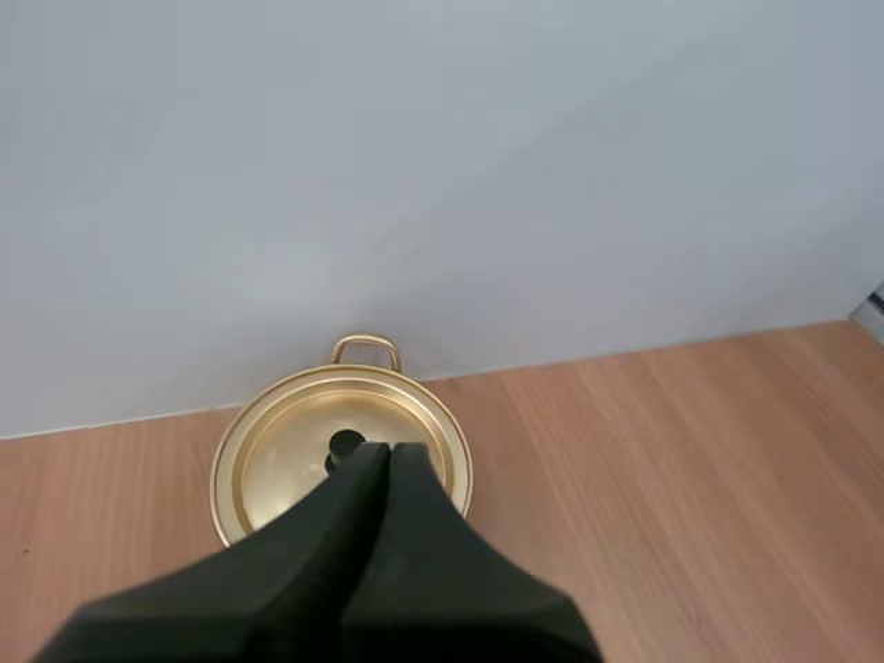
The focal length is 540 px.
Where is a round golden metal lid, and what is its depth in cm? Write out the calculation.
Location: (271, 459)
Edge pixels: (218, 449), (455, 418)
Apparent size = sqrt((455 - 218)^2 + (449 - 418)^2) = 239 px
Actual size ≈ 16.4 cm
Distance from the camera = focal length * actual size / apparent size = 540 * 16.4 / 239 = 37.1 cm
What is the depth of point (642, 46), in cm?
31.6
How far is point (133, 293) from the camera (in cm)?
34.5
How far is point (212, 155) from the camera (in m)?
0.291
